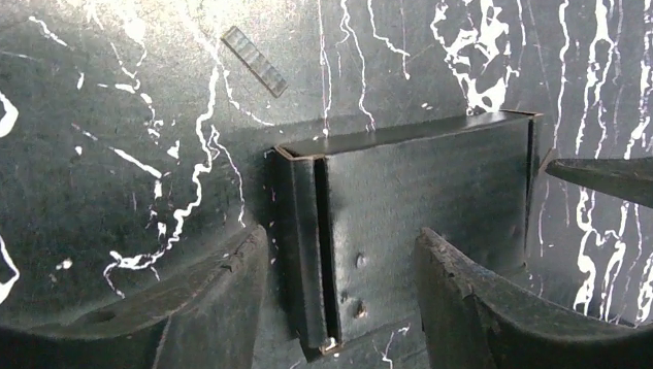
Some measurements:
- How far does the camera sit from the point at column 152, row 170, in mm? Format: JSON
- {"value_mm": 159}
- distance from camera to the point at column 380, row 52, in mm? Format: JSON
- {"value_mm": 191}
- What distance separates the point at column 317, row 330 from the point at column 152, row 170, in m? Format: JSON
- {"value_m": 0.09}
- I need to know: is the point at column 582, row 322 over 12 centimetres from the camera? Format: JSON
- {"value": false}
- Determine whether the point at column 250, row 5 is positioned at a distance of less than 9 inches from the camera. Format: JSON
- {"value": true}
